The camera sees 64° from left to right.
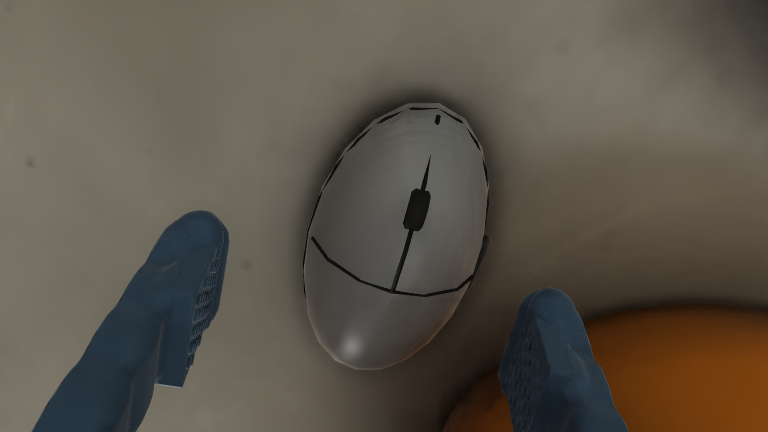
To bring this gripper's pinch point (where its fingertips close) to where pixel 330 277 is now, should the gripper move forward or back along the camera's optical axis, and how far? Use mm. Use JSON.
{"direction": "forward", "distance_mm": 28}

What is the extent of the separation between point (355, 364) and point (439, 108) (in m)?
0.098

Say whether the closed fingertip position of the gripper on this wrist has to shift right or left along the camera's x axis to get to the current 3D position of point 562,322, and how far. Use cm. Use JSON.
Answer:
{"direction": "right", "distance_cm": 5.1}

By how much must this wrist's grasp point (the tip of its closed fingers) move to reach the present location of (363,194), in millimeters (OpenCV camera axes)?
(-2, -32, 14)

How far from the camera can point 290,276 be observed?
24.0 centimetres

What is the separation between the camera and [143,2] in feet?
0.612

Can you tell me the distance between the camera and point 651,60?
0.623 feet

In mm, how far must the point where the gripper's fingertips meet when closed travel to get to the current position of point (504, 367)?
43

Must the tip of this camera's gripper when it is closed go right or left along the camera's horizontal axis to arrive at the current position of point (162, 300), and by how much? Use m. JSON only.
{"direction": "left", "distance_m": 0.043}

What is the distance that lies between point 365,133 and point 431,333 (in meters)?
0.074

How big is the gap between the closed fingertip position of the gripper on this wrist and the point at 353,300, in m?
0.026

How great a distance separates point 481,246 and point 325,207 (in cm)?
5.4

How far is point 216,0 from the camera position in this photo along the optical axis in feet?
0.608

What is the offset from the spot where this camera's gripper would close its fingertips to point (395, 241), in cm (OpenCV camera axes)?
(0.8, -1.7, 1.3)

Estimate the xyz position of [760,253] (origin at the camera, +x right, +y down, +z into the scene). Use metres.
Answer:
(0.139, 0.014, 0.226)

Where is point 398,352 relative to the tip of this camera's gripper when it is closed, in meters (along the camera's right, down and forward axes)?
(0.009, 0.023, 0.043)

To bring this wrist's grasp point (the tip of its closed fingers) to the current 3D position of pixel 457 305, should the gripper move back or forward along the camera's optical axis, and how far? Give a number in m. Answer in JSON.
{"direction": "forward", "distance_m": 0.047}

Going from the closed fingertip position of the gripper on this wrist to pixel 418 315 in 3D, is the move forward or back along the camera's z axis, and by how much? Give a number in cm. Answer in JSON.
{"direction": "forward", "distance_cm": 2.8}

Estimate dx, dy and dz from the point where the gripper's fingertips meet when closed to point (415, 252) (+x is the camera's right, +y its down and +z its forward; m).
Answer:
(0.014, -0.014, 0.014)

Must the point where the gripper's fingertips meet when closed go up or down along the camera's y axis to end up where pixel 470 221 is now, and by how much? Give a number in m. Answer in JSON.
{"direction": "up", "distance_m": 0.023}
